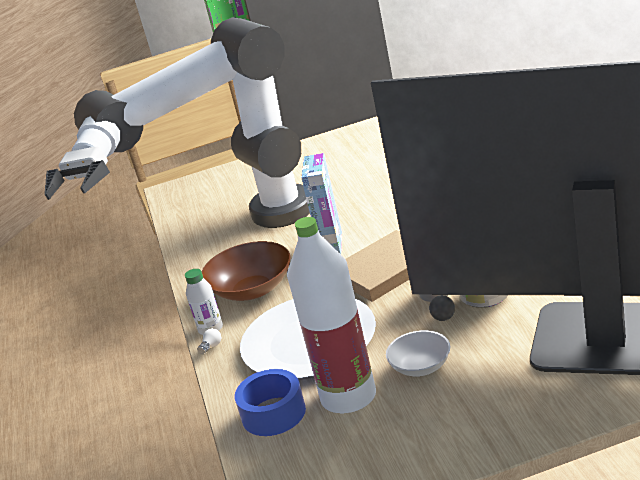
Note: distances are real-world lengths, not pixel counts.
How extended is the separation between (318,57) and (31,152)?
4.491ft

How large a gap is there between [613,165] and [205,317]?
0.752 m

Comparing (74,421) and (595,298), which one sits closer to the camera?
(595,298)

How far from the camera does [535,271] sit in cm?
151.0

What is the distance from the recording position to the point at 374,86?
142.6 cm

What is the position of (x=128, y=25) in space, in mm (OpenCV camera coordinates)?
(-920, -1031, 4840)

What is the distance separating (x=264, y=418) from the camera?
1494mm

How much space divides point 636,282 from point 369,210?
69.4cm

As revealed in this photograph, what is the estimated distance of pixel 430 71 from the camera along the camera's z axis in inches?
171.38

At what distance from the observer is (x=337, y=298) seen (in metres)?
1.424

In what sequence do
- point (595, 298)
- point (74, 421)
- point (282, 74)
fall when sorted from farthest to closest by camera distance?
point (282, 74)
point (74, 421)
point (595, 298)

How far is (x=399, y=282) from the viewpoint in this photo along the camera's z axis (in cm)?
178.4

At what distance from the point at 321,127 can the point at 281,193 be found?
1.963 metres

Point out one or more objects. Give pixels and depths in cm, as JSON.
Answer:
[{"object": "bowl", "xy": [247, 270], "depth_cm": 192.5}]

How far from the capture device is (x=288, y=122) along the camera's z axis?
155.04 inches

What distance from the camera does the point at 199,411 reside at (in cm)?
299.1

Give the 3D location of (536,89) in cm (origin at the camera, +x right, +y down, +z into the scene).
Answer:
(29.1, -20.2, 135.4)

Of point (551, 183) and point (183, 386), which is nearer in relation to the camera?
point (551, 183)
